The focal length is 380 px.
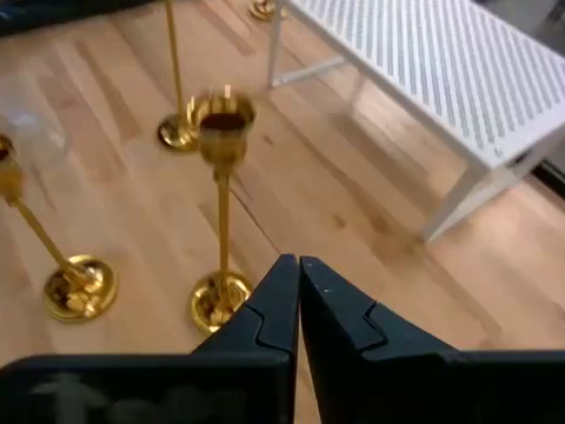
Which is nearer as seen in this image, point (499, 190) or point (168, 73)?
point (499, 190)

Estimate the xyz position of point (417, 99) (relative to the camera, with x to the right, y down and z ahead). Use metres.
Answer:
(0.126, -0.105, 0.359)

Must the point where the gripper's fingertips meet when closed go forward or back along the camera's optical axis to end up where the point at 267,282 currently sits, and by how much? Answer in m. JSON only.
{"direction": "back", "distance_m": 0.024}

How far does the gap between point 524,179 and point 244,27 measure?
0.483 metres

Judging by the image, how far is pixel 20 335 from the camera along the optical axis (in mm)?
330

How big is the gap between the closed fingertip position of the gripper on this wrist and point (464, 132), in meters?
0.291

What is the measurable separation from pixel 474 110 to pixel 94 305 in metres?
0.399

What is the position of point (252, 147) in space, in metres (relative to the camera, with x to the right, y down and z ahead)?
(-0.039, -0.082, 0.486)

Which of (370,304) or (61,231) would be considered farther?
(61,231)

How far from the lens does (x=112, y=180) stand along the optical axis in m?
0.432

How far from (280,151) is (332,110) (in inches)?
4.52

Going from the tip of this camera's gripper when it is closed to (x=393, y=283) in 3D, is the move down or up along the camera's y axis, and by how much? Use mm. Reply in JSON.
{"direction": "down", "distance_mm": 57}

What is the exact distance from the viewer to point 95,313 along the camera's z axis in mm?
344

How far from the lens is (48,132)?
1.509 feet

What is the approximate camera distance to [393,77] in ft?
1.226

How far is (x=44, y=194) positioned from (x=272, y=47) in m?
0.341

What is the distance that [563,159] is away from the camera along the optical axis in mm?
1770

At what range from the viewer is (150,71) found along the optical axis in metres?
0.544

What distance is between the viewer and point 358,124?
1.751 ft

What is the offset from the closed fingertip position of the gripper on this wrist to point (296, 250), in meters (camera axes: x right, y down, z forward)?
(0.007, 0.023, 0.302)

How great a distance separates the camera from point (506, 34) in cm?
44.6

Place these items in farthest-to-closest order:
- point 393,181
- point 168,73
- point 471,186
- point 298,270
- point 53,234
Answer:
point 168,73
point 393,181
point 53,234
point 471,186
point 298,270

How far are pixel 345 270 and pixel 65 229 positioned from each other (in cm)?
29.9

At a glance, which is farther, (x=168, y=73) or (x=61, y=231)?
(x=168, y=73)

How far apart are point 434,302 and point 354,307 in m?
0.364

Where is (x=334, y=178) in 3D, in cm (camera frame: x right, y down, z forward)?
(6.5, -4.2, 47.4)

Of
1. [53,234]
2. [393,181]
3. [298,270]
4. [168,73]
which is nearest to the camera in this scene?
[298,270]
